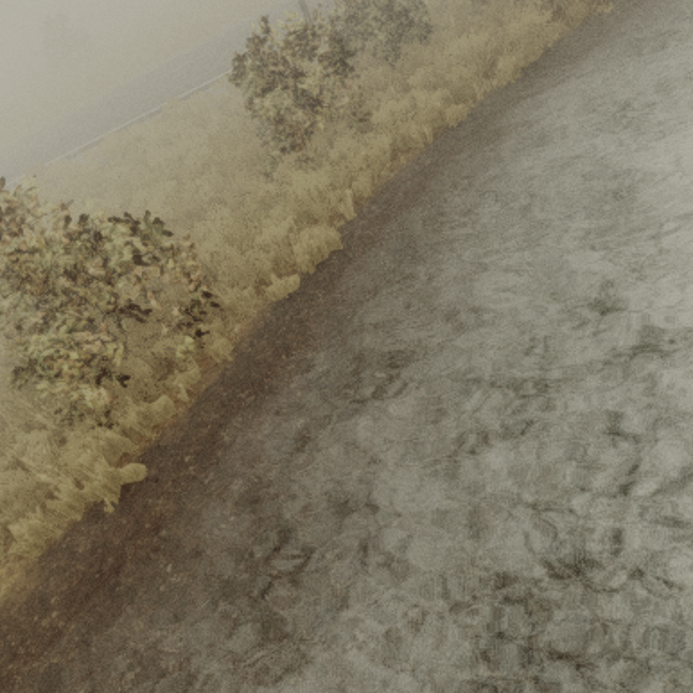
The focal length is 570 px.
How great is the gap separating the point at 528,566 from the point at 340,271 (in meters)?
4.62

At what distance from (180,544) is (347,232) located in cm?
483

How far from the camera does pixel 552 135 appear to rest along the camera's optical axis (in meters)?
8.09

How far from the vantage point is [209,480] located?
5.71m

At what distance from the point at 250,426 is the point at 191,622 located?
2039 millimetres

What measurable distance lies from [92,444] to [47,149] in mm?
16800

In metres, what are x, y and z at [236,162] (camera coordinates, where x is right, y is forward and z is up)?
(-2.10, 11.22, 3.48)

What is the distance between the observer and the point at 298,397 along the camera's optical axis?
240 inches

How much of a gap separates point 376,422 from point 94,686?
3200 millimetres

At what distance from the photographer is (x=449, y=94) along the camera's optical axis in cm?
984

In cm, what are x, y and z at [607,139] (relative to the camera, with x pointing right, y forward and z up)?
(337, 750, 264)

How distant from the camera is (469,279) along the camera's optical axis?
21.3ft

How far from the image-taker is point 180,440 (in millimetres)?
6312

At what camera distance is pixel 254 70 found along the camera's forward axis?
944cm

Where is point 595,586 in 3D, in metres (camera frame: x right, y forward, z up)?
(1.64, 3.69, -1.59)

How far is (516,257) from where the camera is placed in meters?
6.46

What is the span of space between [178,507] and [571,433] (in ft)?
12.2

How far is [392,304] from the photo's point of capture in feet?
21.9

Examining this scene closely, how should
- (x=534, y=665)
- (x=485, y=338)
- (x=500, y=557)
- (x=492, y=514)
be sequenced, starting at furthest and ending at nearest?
1. (x=485, y=338)
2. (x=492, y=514)
3. (x=500, y=557)
4. (x=534, y=665)

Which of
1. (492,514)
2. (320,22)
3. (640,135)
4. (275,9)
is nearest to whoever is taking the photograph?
(492,514)

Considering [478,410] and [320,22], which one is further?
[320,22]

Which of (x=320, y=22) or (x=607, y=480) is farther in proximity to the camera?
(x=320, y=22)
